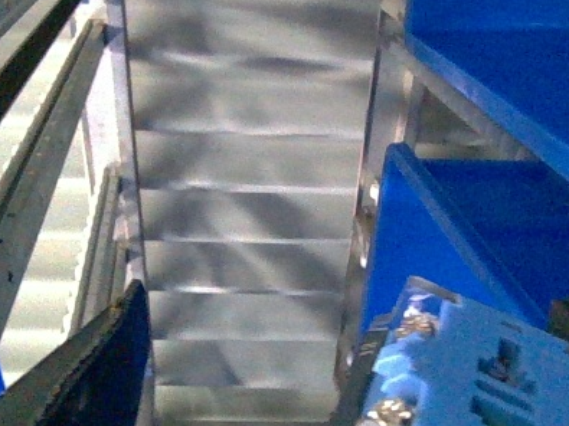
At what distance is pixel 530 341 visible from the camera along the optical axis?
8.2 cm

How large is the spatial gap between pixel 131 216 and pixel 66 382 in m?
1.34

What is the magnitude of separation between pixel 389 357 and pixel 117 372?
3.9 cm

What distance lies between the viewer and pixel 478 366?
80 millimetres

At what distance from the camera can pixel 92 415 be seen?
79mm

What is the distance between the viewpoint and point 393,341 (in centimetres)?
8.1

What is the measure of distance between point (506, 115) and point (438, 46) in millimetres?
141

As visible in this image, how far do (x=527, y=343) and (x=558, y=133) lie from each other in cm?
29.4

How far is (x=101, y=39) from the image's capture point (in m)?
1.12

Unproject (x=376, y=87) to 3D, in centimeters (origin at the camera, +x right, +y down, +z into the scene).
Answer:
(21.3, -29.1, 131.1)

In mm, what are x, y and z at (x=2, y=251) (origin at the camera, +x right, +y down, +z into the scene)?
(-225, 30, 464)

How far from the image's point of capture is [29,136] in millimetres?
649

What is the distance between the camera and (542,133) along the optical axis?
34.5 cm

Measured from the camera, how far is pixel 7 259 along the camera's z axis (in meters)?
0.47

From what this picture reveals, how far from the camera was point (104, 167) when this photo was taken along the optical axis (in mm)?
1311

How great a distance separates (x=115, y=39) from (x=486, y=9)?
0.83m

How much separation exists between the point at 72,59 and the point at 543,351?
0.92m

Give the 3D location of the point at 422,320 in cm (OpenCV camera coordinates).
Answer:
(2.0, 1.5, 8.3)
